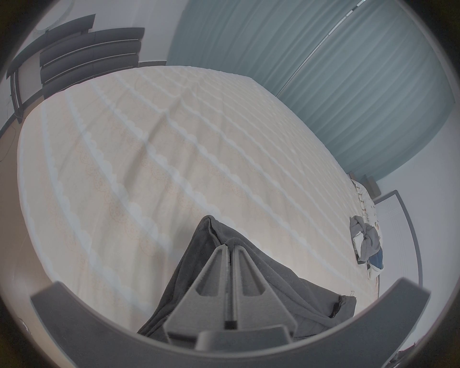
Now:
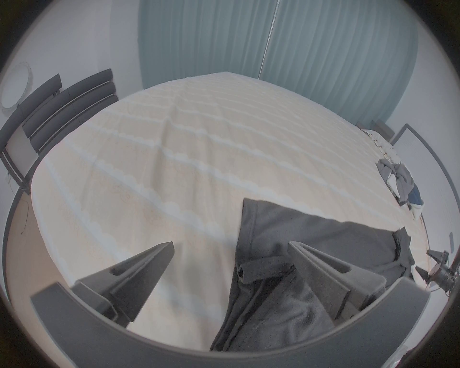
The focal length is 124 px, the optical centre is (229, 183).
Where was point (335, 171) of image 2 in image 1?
[303, 218]
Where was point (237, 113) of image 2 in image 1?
[235, 129]
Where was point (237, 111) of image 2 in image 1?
[237, 126]
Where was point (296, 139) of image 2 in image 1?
[280, 174]
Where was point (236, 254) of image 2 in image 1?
[176, 268]
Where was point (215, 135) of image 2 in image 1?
[202, 147]
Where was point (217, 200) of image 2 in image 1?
[177, 216]
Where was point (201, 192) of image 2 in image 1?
[166, 202]
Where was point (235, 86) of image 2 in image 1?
[249, 97]
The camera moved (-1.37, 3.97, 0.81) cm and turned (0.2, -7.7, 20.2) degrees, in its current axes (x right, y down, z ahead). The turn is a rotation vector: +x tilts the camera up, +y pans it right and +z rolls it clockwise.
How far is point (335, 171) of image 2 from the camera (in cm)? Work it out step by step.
Match in image 1: (303, 218)
Lens distortion: too large to triangulate
Depth ≈ 23.9 cm
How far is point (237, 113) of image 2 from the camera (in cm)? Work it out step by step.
Match in image 1: (235, 129)
Lens distortion: too large to triangulate
Depth ≈ 30.7 cm
